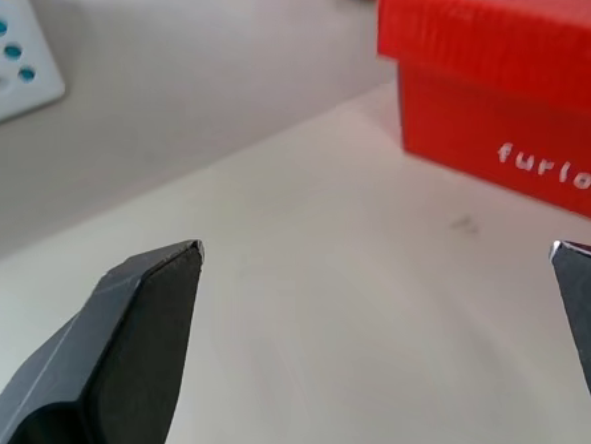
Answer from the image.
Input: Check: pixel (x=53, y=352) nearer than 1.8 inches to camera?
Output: no
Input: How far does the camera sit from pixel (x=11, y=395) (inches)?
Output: approx. 2.5 inches
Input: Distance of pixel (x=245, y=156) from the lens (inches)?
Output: approx. 10.1 inches
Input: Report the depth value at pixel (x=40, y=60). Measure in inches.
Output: approx. 12.3 inches
